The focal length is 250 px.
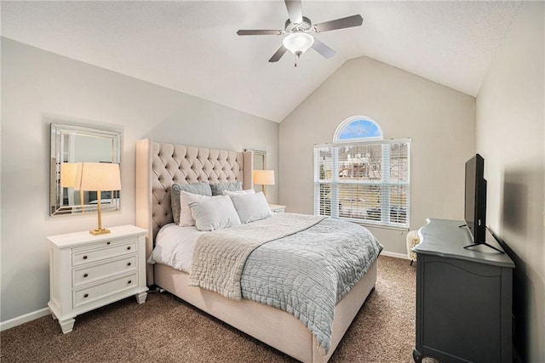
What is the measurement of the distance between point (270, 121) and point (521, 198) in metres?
4.15

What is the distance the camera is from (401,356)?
1.85m

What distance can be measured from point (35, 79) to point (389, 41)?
3933mm

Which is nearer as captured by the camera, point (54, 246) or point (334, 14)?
point (54, 246)

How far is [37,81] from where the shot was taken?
230cm

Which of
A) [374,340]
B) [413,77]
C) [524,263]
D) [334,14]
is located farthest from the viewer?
[413,77]

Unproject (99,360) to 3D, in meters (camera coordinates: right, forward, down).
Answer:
(-1.24, 1.79, 1.28)

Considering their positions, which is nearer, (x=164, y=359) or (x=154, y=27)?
(x=164, y=359)

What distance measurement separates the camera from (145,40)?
260 cm

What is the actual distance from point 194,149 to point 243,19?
1743 millimetres

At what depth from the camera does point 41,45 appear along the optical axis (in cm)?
229

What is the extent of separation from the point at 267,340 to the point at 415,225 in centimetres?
323

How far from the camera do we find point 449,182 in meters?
3.75

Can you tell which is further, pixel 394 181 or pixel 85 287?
pixel 394 181

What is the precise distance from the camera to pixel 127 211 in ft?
9.70

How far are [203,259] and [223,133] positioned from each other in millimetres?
2473

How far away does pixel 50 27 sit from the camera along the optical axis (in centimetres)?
218

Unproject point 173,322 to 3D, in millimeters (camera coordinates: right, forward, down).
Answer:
(-896, 2256, 1276)

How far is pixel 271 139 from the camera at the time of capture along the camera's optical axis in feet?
17.1

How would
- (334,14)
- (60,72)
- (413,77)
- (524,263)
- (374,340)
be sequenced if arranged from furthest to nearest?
(413,77), (334,14), (60,72), (374,340), (524,263)

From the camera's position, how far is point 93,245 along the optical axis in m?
2.26

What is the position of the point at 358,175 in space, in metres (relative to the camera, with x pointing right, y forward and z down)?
(1.58, 4.56, -0.11)

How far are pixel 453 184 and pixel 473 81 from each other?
1.45 m
